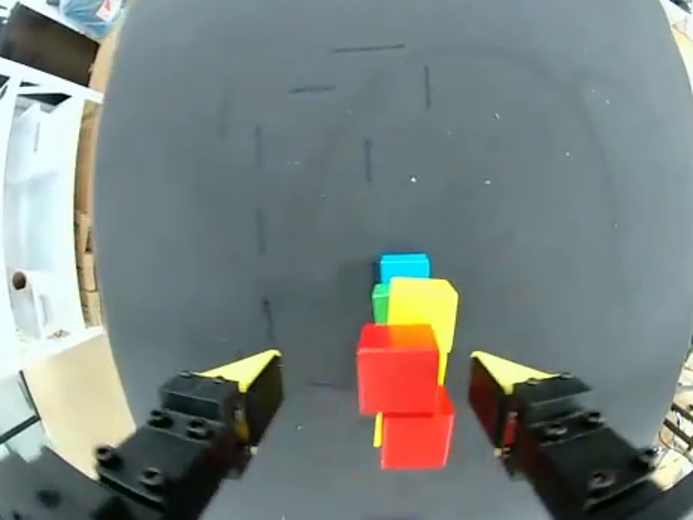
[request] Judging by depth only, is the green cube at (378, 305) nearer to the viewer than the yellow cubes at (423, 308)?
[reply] No
